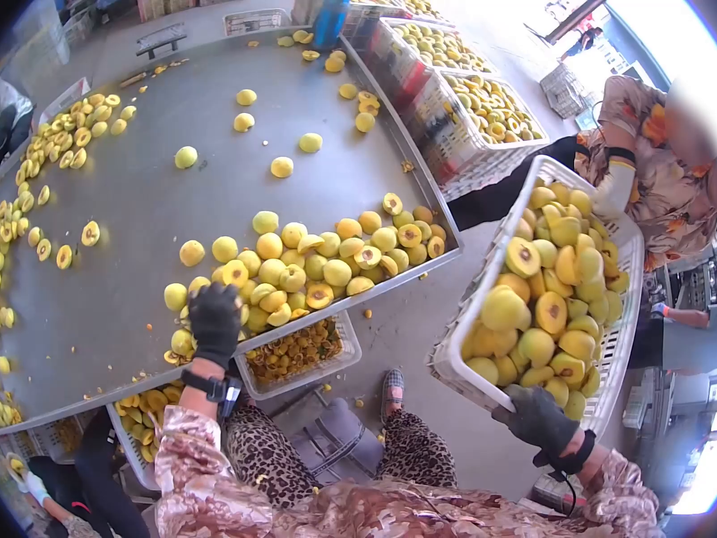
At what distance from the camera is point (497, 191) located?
3.084ft

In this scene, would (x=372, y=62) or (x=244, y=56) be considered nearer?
(x=244, y=56)

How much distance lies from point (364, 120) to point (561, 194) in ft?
2.014

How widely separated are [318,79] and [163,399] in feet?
3.983

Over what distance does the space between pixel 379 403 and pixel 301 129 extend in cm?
108.6

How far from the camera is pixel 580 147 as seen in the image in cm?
60.5

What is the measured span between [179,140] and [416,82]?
85.2cm

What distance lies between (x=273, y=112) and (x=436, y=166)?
2.041ft

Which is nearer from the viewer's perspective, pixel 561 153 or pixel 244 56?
pixel 561 153

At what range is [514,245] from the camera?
39.9cm

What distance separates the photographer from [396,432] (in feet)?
2.612

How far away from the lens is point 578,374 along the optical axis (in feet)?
1.058

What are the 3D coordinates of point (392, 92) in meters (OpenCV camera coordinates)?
(0.145, -0.746, 0.987)

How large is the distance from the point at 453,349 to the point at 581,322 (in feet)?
0.839

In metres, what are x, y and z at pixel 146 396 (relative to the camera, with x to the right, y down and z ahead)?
(-0.637, 0.380, 0.579)

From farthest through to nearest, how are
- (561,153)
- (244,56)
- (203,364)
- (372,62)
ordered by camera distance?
(372,62) → (244,56) → (561,153) → (203,364)

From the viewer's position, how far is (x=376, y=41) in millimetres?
882

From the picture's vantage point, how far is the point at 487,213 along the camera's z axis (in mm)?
973

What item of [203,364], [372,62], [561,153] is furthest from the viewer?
[372,62]

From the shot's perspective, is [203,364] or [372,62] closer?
[203,364]

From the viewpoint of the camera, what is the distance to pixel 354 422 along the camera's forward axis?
750 millimetres

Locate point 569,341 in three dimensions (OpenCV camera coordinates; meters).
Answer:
(0.344, 0.117, 0.342)

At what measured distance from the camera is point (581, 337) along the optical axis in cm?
32.7
